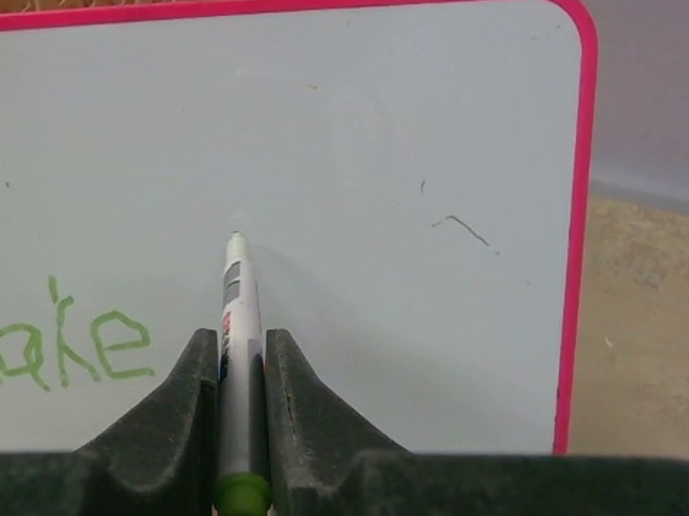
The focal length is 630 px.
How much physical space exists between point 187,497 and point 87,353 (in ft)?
0.62

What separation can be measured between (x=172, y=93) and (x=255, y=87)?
2.9cm

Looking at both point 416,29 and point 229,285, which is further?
point 416,29

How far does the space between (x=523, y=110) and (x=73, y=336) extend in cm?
18.7

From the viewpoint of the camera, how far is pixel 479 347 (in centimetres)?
25.4

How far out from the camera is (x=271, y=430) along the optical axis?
0.315 ft

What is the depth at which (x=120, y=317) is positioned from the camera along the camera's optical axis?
0.759ft

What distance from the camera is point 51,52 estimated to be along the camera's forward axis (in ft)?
0.68

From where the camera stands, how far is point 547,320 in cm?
25.6

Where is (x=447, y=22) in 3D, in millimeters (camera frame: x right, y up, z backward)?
(34, 81, -227)

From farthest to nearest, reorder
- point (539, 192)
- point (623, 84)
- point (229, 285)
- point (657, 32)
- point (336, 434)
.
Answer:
point (623, 84) → point (657, 32) → point (539, 192) → point (229, 285) → point (336, 434)

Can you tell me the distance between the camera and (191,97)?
21.8 centimetres

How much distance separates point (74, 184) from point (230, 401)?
14.1 cm

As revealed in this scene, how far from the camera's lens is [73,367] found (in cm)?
23.3

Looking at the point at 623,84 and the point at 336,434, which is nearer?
the point at 336,434

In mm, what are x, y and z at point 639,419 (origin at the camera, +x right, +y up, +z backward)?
(183, -103, -424)

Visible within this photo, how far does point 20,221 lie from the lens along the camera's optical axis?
8.59 inches

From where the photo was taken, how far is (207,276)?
0.23 meters

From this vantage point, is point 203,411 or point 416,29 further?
point 416,29

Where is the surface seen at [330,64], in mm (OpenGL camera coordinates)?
(-6, 68, -223)

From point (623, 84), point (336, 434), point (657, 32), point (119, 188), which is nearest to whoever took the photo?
point (336, 434)

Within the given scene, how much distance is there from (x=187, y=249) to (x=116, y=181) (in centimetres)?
3.6

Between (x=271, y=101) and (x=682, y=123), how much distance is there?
423 mm
